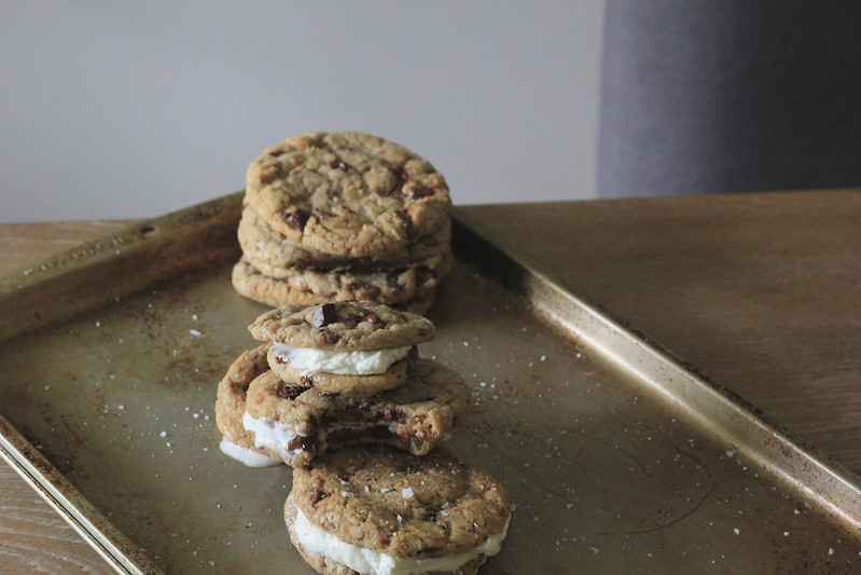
The camera depth at the cookie top half located at (401, 500) is fifty-two centimetres.
Between the chocolate chip cookie located at (355, 416) and the white buttercream filling located at (379, 558), the distance is six centimetres.
